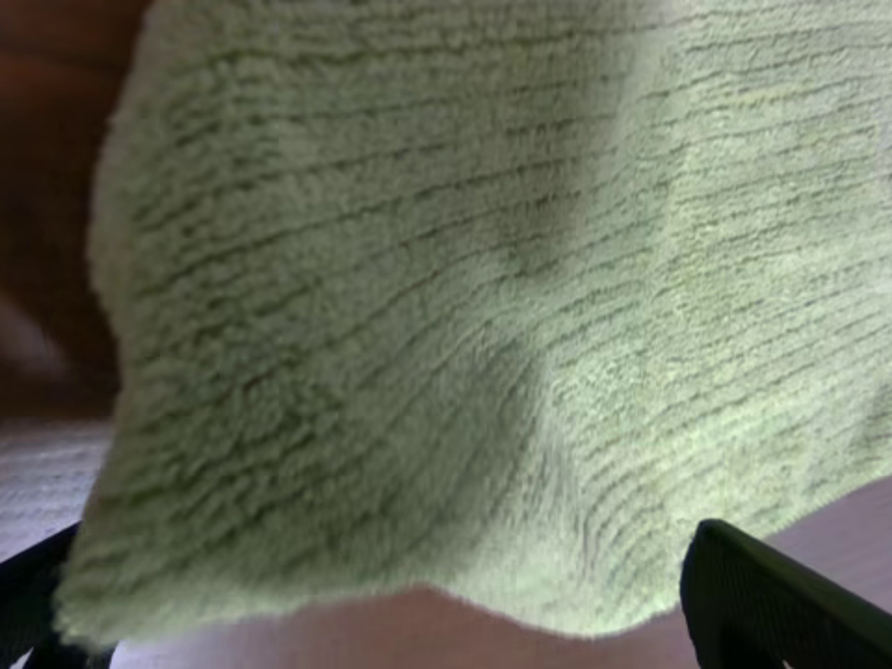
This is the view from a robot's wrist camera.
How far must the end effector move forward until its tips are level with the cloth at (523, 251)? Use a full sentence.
Projected onto the approach axis, the distance from the fingertips to the cloth at (523, 251) comes to 59 millimeters.

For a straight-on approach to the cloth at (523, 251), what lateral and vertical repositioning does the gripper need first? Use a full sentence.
The in-plane displacement between the gripper axis and the cloth at (523, 251) amounts to 28 millimeters to the right and 30 millimeters up.

